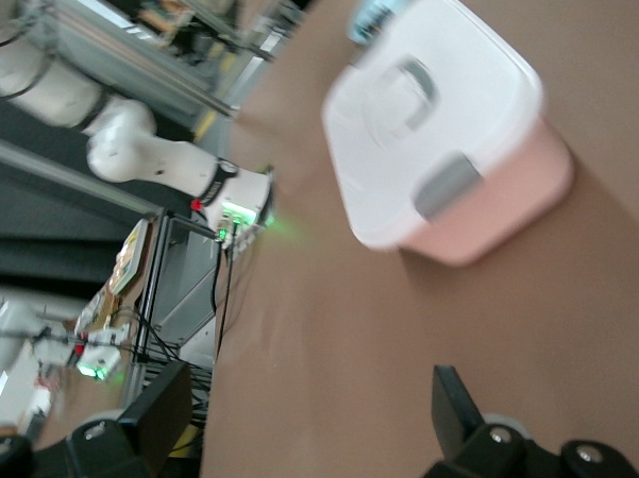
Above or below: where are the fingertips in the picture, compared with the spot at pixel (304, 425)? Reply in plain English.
The fingertips appear above the spot at pixel (304, 425) in the picture.

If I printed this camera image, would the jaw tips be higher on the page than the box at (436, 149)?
No.

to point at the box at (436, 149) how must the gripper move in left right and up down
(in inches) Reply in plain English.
Slide 3.9 inches right and 4.1 inches up.

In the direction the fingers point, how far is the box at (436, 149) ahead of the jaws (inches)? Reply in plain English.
Around 9.0 inches to go.

